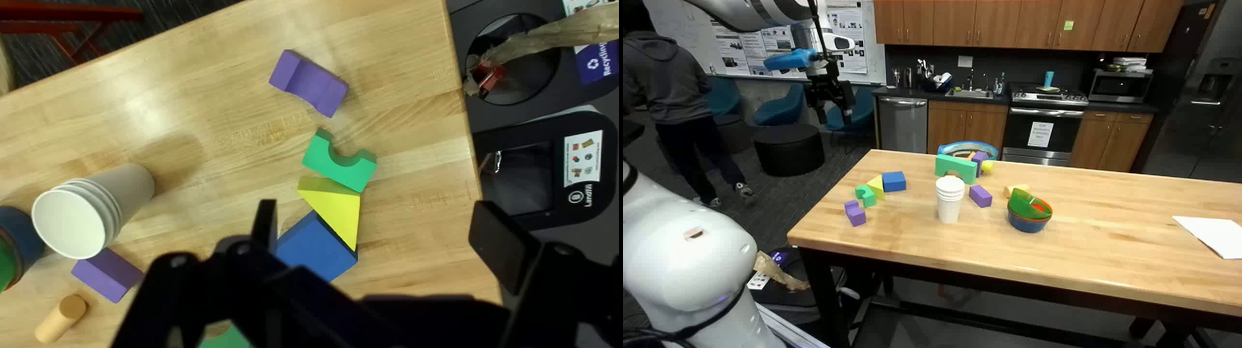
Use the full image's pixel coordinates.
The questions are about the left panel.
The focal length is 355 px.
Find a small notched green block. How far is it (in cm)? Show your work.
Location: (338, 172)
Opposite edges: (309, 146), (372, 176)
Size in pixels = sqrt((372 - 309)**2 + (176 - 146)**2) = 70 px
True size ~ 7.6 cm
Depth = focal length * true size / size in pixels = 355 * 7.6 / 70 = 38.5 cm
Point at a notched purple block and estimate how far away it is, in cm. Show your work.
Location: (309, 83)
Opposite edges: (276, 64), (341, 101)
Size in pixels = sqrt((341 - 276)**2 + (101 - 64)**2) = 75 px
True size ~ 7.6 cm
Depth = focal length * true size / size in pixels = 355 * 7.6 / 75 = 36.0 cm
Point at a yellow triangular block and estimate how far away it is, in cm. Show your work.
Location: (341, 207)
Opposite edges: (323, 218), (353, 190)
Size in pixels = sqrt((353 - 323)**2 + (218 - 190)**2) = 41 px
True size ~ 4.8 cm
Depth = focal length * true size / size in pixels = 355 * 4.8 / 41 = 41.6 cm
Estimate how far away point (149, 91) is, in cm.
42.3
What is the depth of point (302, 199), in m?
0.44
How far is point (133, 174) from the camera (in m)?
0.43
